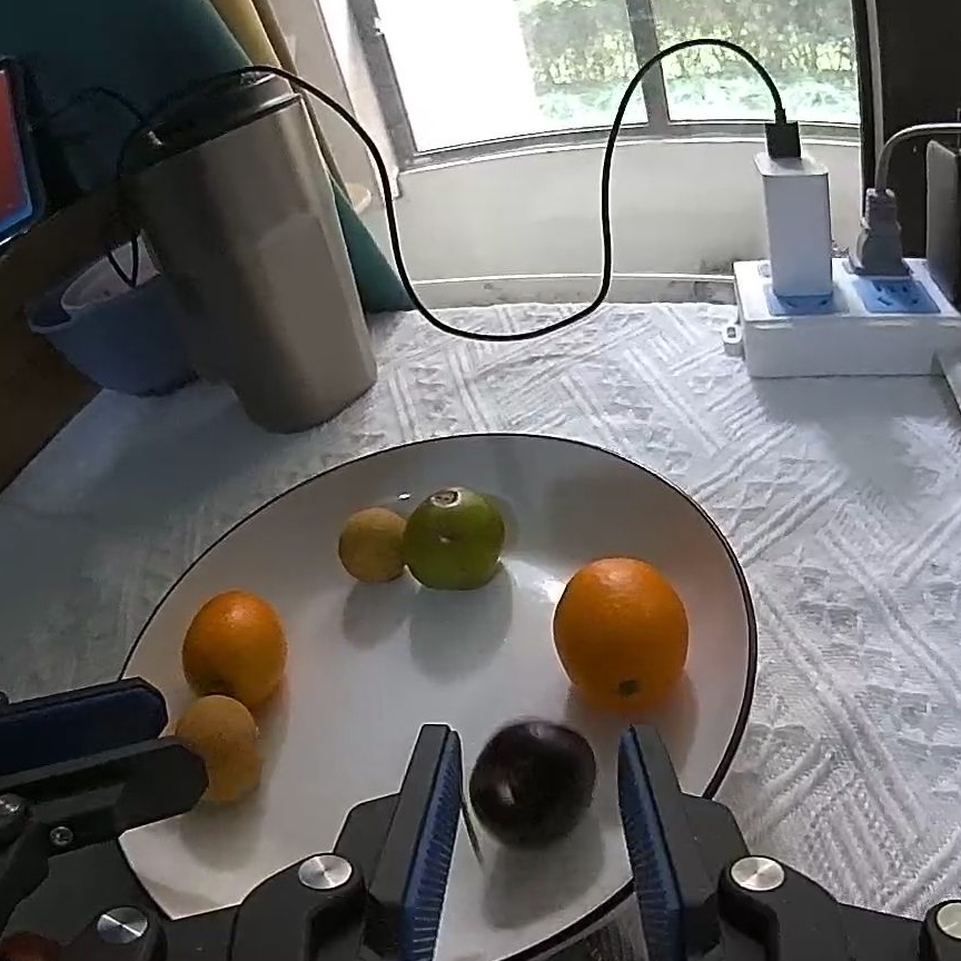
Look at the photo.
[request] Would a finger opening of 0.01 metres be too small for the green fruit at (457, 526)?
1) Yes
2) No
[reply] 1
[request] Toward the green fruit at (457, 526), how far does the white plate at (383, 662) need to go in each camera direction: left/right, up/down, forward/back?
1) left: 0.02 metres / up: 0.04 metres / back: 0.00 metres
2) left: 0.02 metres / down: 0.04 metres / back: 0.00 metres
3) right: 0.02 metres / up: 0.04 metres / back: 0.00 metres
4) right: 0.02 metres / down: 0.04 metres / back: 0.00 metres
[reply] 3
